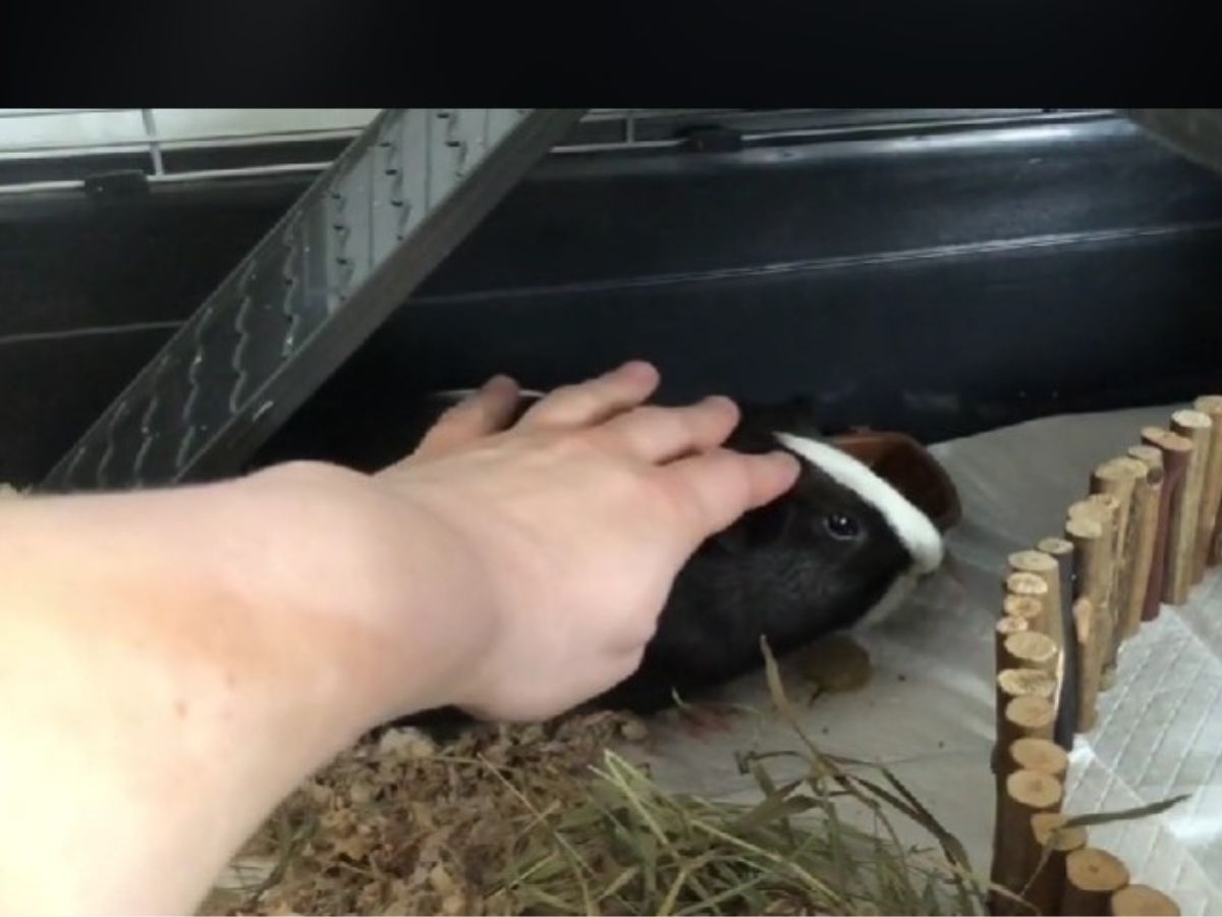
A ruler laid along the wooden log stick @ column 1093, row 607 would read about 3.2 inches.
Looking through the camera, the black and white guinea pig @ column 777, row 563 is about 40.5 inches away.
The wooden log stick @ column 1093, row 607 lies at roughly 37.7 inches from the camera.
